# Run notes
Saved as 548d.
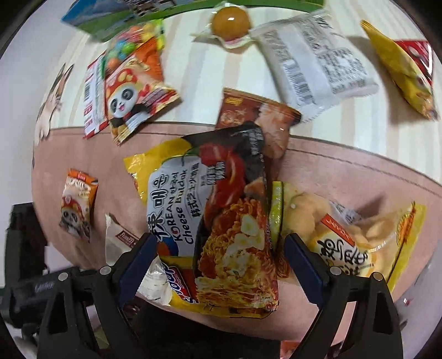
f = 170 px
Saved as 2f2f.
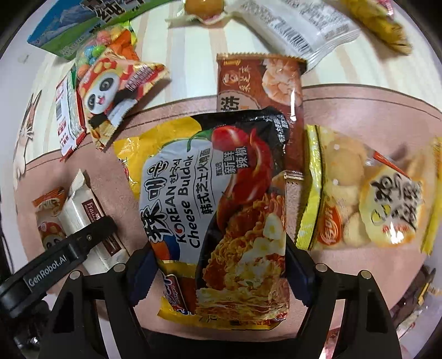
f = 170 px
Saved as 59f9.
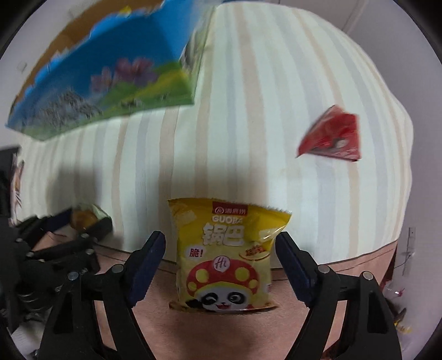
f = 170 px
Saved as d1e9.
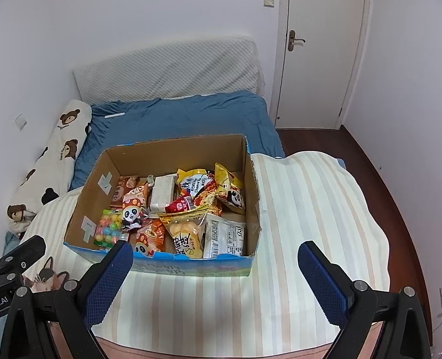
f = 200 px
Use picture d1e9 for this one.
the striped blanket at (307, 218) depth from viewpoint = 38.1 cm.
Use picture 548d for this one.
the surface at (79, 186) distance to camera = 17.0 cm.
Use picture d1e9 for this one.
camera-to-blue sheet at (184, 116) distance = 135.2 cm.
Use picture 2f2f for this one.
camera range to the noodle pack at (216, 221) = 7.5 cm.
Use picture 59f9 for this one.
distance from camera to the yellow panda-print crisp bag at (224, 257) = 10.2 cm.
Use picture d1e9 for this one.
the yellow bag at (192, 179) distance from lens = 44.7 cm.
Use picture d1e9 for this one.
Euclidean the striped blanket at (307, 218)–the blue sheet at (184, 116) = 118.4 cm.
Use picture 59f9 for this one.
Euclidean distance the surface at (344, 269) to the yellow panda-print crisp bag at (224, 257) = 10.9 cm.
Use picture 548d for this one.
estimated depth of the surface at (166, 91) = 13.1 cm.
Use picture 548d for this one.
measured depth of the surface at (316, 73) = 8.7 cm.
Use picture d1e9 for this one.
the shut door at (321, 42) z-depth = 129.4 cm.
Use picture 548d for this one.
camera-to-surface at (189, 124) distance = 13.0 cm.
